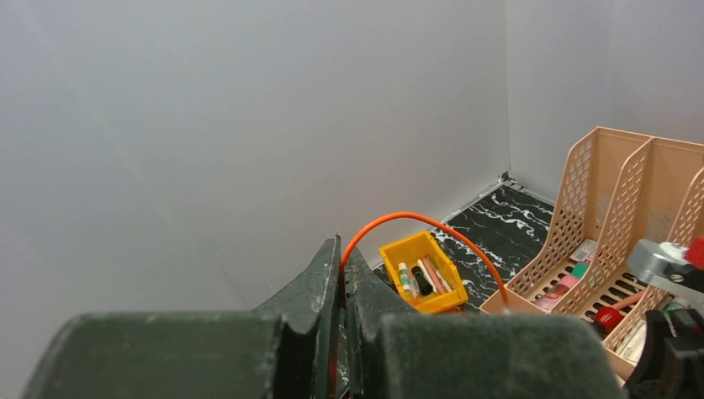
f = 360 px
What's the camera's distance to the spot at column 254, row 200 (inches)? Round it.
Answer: 28
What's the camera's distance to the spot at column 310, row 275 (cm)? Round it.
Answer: 10
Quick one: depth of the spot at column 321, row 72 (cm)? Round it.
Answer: 67
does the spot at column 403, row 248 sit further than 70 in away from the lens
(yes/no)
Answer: no
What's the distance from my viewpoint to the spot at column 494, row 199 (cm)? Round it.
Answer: 97
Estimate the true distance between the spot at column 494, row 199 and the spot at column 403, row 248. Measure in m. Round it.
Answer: 0.32
